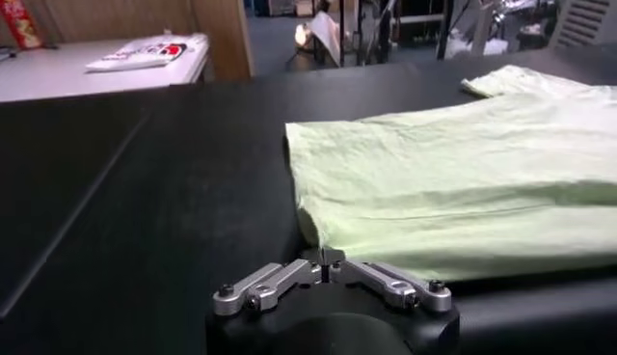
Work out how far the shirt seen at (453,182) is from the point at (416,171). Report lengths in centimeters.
Somewhere around 4.0 cm.
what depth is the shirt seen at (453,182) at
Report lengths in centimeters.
32.8 cm.
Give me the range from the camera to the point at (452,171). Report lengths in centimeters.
34.6 cm.
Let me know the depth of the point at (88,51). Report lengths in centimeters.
95.1 cm from the camera.
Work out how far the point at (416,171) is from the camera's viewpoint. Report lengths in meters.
That's 0.349 m.
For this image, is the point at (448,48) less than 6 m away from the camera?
yes
